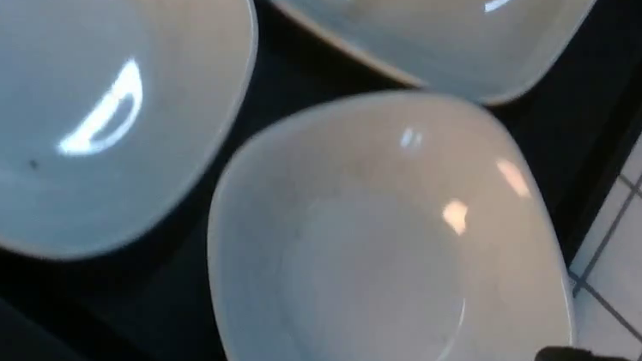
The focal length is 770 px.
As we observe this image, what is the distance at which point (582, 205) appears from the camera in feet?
1.05

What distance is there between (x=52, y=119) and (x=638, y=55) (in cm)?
24.4

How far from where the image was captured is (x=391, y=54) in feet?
0.99

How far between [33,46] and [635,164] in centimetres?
24.4

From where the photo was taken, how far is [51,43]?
10.89 inches

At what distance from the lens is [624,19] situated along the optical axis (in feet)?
1.12

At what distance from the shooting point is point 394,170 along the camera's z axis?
0.961 ft

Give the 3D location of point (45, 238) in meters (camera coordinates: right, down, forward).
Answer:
(-0.089, 0.019, 0.248)

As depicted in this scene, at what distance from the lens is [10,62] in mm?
272

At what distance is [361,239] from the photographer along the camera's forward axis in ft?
0.96

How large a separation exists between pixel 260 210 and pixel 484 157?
85mm

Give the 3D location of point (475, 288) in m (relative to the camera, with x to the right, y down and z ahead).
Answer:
(0.060, 0.042, 0.298)

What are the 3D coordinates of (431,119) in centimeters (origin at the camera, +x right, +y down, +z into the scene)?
(4.0, -2.2, 28.5)

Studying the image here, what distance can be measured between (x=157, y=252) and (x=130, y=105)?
0.177 feet

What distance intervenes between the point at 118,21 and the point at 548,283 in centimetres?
18.5

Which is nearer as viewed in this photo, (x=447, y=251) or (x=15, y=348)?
(x=15, y=348)

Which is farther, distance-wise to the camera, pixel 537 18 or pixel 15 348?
pixel 537 18

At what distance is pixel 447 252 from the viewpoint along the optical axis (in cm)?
29.9

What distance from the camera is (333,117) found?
27.8 centimetres

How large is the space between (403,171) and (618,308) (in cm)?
10.8
